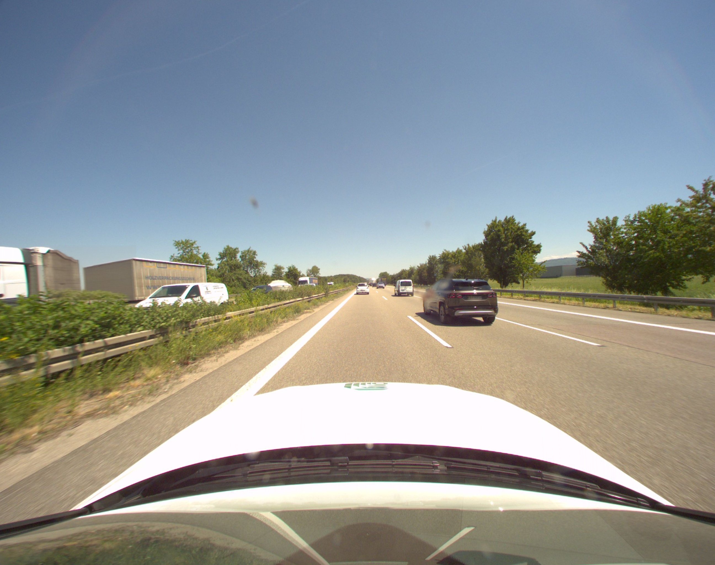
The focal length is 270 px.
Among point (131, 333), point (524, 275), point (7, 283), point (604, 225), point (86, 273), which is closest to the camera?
point (131, 333)

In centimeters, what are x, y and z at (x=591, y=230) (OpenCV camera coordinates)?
(1882, -409, 2203)

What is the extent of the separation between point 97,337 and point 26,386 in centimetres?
147

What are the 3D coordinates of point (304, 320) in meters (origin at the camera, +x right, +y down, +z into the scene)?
(-2.43, 1.64, 11.25)

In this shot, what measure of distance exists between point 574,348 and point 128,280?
23.7 m

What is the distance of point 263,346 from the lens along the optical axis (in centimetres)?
663

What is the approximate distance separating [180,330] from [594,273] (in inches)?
1029

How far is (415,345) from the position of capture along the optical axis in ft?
21.0

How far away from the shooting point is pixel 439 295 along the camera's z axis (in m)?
10.1

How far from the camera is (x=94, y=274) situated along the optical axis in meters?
15.8

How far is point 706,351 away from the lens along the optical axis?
5563mm

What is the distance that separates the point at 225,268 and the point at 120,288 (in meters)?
37.2

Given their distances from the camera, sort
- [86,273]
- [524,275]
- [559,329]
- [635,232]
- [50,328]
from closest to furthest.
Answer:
[50,328] < [559,329] < [86,273] < [635,232] < [524,275]

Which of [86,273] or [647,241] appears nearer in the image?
[86,273]

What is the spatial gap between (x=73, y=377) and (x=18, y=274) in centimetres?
1471

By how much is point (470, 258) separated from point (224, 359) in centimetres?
4696

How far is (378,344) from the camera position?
21.5 feet

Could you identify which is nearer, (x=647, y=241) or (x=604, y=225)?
(x=647, y=241)

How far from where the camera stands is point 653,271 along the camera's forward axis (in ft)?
55.9

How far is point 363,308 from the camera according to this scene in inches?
649

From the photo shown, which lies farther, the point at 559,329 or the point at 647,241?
the point at 647,241

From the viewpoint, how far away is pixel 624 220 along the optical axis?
58.3 feet

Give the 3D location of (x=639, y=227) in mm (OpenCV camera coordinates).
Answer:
(17498, -3352, 16939)
